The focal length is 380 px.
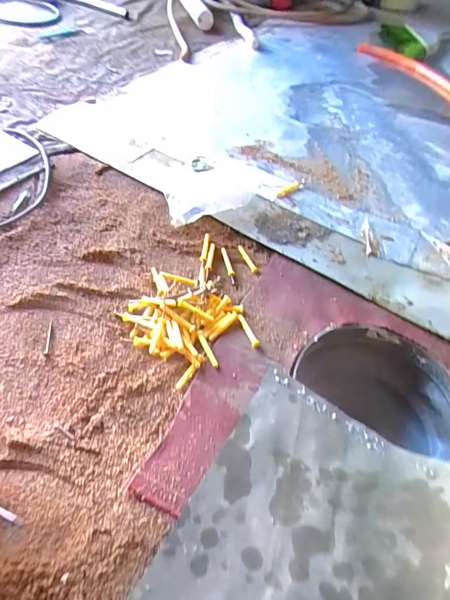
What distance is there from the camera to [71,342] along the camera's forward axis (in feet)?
1.715

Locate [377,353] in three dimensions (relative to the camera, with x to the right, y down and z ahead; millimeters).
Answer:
(235, 83, 582)

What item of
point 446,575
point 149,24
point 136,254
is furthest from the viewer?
point 149,24

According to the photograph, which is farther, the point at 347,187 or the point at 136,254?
the point at 347,187

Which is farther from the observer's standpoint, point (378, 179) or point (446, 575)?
point (378, 179)

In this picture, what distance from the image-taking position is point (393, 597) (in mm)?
364

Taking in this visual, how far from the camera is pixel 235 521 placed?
15.54 inches

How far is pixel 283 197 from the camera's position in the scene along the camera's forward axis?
0.726 m

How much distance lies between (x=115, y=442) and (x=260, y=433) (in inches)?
6.72

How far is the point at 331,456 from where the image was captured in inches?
17.40

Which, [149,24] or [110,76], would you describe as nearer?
[110,76]

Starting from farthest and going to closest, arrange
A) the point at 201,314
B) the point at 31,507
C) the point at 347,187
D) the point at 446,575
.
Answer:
1. the point at 347,187
2. the point at 201,314
3. the point at 31,507
4. the point at 446,575

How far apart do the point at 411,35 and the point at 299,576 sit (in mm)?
1485

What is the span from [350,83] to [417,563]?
111.6 centimetres

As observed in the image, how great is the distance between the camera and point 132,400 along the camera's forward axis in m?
0.475

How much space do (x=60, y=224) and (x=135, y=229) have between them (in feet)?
0.429

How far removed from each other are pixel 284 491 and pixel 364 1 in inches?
70.17

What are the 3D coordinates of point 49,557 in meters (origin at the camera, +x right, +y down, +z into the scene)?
(-0.170, 0.249, 0.368)

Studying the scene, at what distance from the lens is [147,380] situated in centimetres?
49.2

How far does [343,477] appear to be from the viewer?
425 millimetres

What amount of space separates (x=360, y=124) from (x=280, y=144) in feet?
0.732

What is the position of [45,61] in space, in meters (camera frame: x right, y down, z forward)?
(-0.508, -0.677, 1.060)

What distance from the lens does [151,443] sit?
44.4 cm
